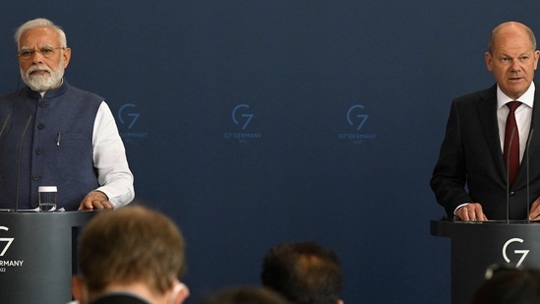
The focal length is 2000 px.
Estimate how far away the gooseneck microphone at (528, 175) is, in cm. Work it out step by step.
Opposite edges: (530, 129), (528, 222)
Physical span parallel to the image plane ≈ 34.4 cm
Apparent span = √((530 − 528)² + (222 − 129)²) = 93 px
Distance from the camera = focal length × physical span / apparent span = 2000 × 34.4 / 93 = 739.8 cm
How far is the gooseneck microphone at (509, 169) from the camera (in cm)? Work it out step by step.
Opposite edges: (512, 128), (506, 222)
Physical span parallel to the image plane ≈ 35.8 cm
Apparent span = √((512 − 506)² + (222 − 128)²) = 94 px
Distance from the camera = focal length × physical span / apparent span = 2000 × 35.8 / 94 = 761.7 cm
